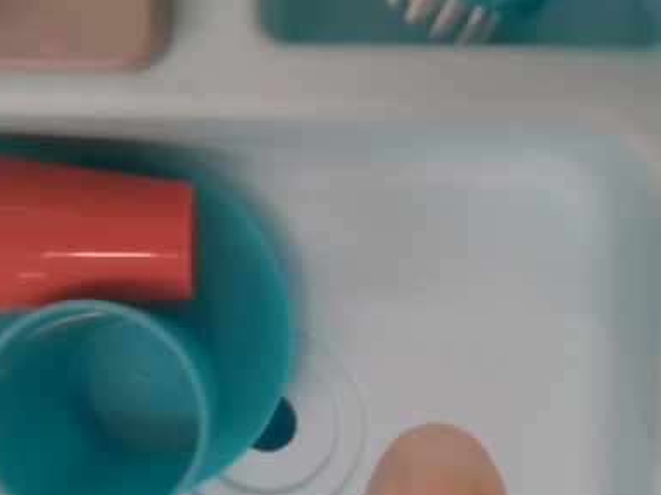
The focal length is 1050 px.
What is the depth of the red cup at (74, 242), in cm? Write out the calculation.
True size ≈ 3.3 cm
Edge pixels: (74, 168), (74, 297)
Size in the image = 297 - 168 = 129 px
Depth = focal length * true size / size in the image = 1050 * 3.3 / 129 = 26.9 cm
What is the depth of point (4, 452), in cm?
26.6
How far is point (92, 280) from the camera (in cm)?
26.4
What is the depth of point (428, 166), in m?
0.30
